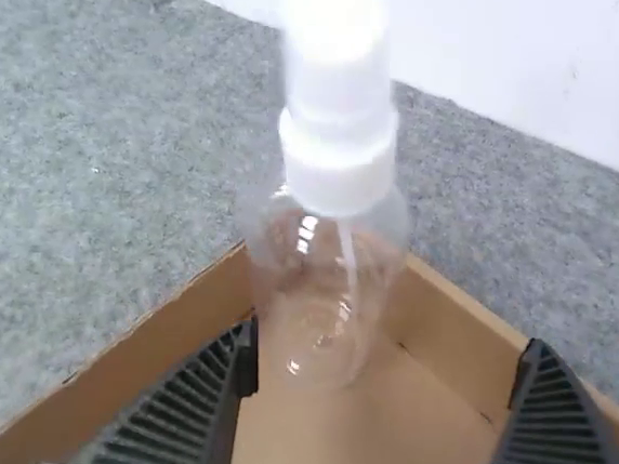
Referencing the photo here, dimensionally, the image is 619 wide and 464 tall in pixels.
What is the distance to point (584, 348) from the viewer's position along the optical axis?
197 millimetres

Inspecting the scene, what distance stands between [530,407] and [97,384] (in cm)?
13.5

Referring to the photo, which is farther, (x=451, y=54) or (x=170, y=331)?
(x=451, y=54)

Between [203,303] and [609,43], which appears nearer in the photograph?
[203,303]

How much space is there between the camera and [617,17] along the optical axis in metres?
0.206

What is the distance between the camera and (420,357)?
0.190 metres

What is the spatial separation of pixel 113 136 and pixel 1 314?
10.3cm

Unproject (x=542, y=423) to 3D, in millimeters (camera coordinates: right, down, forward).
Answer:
(42, 34, 87)

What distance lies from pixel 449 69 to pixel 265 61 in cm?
10.8

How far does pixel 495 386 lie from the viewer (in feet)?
0.536

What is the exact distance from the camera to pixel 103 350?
16.1 cm

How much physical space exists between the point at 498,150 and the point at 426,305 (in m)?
0.132

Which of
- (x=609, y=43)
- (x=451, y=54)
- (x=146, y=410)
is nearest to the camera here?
(x=146, y=410)

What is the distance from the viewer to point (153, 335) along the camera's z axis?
0.564ft

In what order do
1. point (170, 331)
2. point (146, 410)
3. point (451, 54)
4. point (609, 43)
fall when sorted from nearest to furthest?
1. point (146, 410)
2. point (170, 331)
3. point (609, 43)
4. point (451, 54)

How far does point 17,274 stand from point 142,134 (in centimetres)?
9.2

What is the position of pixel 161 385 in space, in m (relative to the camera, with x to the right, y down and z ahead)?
(-0.029, 0.030, 0.097)

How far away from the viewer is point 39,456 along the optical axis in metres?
0.162

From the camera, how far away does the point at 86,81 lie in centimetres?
27.9

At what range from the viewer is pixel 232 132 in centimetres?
26.1

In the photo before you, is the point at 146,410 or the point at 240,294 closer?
the point at 146,410

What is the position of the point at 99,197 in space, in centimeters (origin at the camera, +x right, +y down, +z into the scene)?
(-10.0, -1.6, 23.3)

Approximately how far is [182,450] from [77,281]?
0.147m
